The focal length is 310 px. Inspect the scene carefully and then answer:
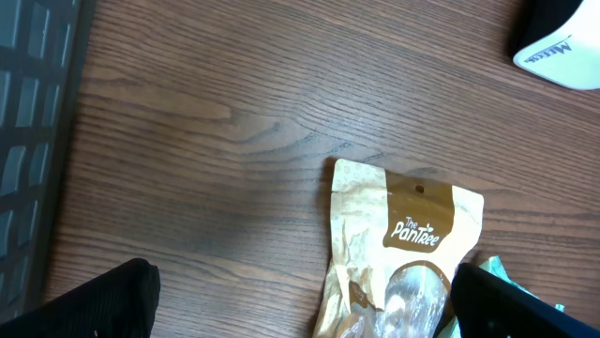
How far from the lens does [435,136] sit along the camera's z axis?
270mm

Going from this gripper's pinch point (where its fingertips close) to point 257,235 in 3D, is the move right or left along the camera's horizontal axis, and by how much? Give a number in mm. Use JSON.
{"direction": "left", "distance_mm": 36}

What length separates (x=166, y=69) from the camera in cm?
23.3

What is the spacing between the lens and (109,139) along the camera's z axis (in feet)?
0.763

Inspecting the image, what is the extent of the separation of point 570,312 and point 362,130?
0.295m

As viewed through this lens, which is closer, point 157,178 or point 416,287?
point 157,178

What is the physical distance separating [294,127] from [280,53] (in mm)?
60

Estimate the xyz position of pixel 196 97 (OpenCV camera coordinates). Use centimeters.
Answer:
(-8.2, -5.7, 23.9)

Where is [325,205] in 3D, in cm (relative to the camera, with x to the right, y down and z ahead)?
(2.1, 3.0, 26.3)

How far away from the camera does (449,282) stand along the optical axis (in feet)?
0.896

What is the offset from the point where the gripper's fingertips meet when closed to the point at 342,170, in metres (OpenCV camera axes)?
(0.033, -0.033, 0.145)

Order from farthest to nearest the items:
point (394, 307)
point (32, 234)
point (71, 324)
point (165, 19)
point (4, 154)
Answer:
point (394, 307), point (165, 19), point (32, 234), point (4, 154), point (71, 324)

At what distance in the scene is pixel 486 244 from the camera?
0.950 ft

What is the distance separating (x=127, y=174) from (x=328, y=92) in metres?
0.173

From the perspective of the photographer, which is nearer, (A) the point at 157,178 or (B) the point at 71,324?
(B) the point at 71,324

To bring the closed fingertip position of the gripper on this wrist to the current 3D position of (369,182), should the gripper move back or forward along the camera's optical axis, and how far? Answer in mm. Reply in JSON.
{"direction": "forward", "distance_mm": 145}

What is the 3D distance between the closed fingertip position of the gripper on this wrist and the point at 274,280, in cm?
18.0

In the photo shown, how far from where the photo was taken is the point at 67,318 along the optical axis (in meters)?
0.062

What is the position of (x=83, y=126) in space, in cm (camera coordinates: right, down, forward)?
(-16.5, -3.3, 22.9)

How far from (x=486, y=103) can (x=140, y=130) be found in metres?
0.296

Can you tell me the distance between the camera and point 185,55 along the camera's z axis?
234 millimetres

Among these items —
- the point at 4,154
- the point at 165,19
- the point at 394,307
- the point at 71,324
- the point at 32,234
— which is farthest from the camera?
the point at 394,307

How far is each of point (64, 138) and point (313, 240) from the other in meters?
0.207

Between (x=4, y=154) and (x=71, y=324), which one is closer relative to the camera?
(x=71, y=324)

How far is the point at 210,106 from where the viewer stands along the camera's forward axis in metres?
0.241

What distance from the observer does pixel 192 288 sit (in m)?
0.254

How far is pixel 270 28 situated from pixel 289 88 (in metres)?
0.049
